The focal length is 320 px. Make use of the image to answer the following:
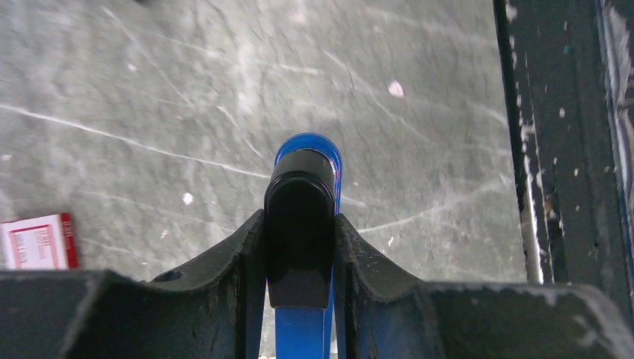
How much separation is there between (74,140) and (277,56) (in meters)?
0.15

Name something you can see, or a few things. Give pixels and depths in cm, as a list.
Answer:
- small white-and-red box (37, 239): 21.1 cm
- black top cap (300, 202): 13.1 cm
- black rail (561, 149): 21.5 cm

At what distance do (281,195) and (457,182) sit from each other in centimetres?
14.1

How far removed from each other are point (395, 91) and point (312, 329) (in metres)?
0.16

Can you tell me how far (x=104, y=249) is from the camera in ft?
0.73

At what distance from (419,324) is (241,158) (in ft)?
0.63

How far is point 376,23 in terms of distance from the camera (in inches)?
8.56

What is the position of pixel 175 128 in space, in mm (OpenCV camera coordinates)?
(-96, -36, 220)

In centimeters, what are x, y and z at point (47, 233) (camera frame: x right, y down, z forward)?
(-17.8, 3.5, 21.1)

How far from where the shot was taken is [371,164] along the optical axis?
0.717 ft

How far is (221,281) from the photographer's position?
0.07 metres

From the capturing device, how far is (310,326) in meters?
0.15

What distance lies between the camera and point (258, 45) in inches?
8.61

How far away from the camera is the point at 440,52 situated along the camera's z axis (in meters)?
0.22

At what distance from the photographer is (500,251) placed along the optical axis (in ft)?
0.71
